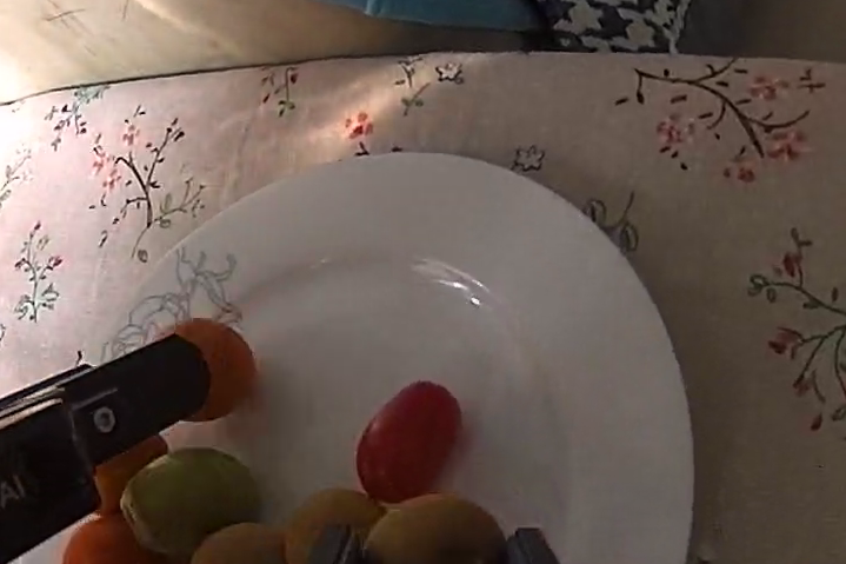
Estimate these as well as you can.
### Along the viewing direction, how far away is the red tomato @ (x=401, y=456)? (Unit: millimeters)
203 millimeters

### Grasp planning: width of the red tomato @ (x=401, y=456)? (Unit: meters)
0.020 meters

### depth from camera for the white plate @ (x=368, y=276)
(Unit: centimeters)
25.1 centimeters

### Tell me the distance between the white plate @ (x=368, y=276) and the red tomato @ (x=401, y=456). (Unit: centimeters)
6.7 centimeters

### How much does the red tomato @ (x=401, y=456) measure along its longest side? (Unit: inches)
1.2 inches

